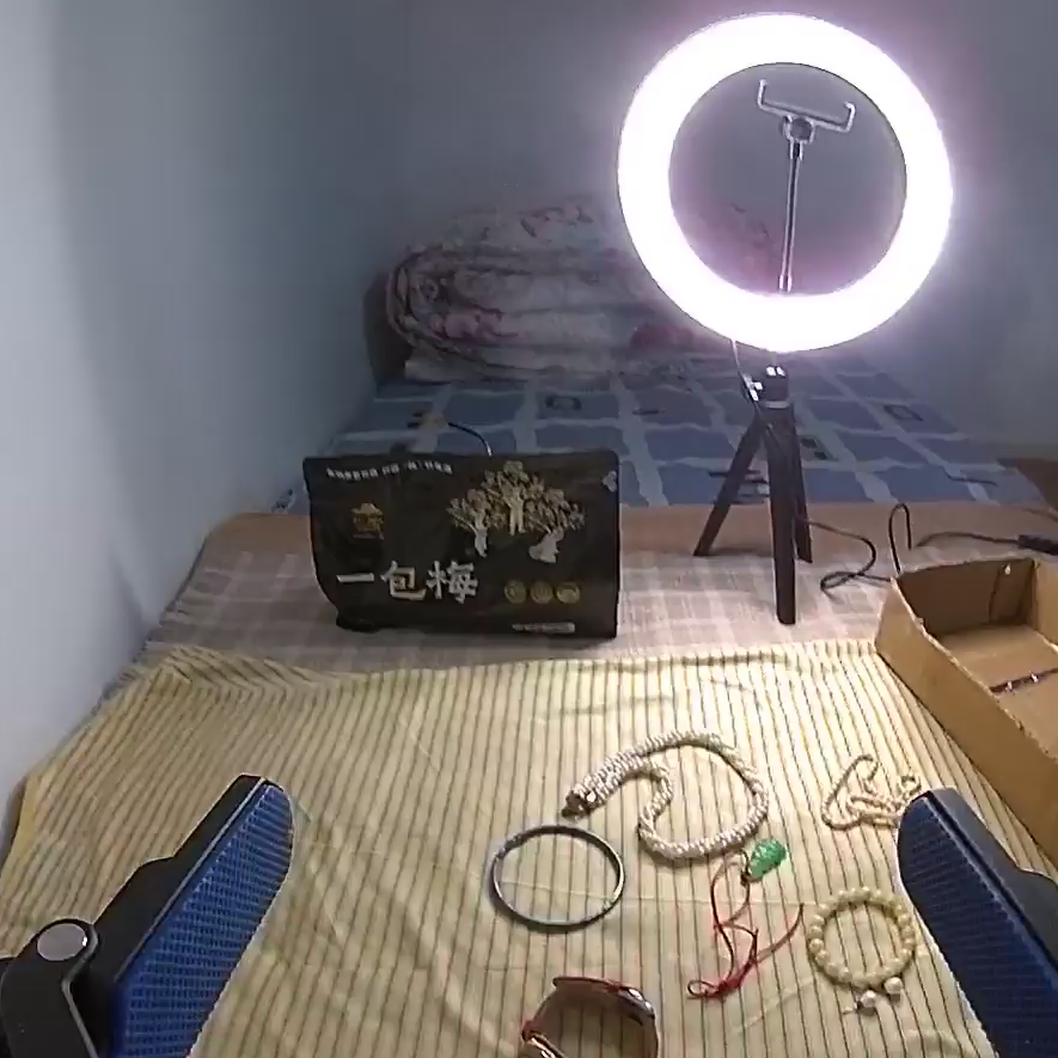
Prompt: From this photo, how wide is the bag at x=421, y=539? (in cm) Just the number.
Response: 13.4

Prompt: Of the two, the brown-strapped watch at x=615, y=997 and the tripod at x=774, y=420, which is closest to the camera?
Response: brown-strapped watch

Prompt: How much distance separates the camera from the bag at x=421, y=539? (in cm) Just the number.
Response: 54.0

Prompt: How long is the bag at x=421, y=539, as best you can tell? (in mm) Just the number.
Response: 233

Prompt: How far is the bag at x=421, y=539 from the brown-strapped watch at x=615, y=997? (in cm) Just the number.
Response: 35.5

